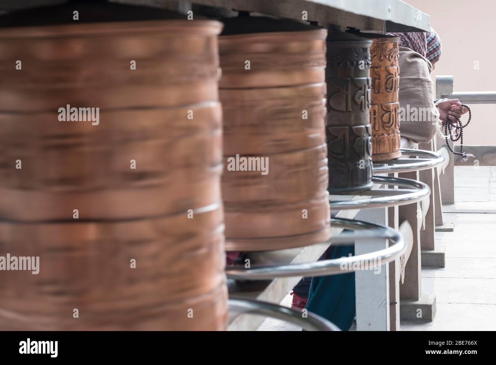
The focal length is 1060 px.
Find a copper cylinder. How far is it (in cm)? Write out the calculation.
Location: (274, 134)
Opposite edges: (271, 19), (277, 247)
Span in pixels = √((277 - 271)² + (247 - 19)²) = 228 px
Real span ≈ 60.4 cm
Depth = focal length × real span / span in pixels = 1060 × 60.4 / 228 = 280.8 cm
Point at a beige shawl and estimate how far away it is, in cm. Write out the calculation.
Location: (416, 97)
Opposite edges: (411, 49), (420, 142)
Span in pixels = √((420 - 411)² + (142 - 49)²) = 93 px
Real span ≈ 42.7 cm
Depth = focal length × real span / span in pixels = 1060 × 42.7 / 93 = 486.7 cm
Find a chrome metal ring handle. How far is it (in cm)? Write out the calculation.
Location: (328, 264)
Opposite edges: (227, 276), (403, 239)
Span in pixels = √((403 - 227)² + (276 - 239)²) = 180 px
Real span ≈ 48.1 cm
Depth = focal length × real span / span in pixels = 1060 × 48.1 / 180 = 283.3 cm
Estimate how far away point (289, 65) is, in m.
2.786
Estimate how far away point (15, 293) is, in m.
2.473
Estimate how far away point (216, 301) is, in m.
2.535
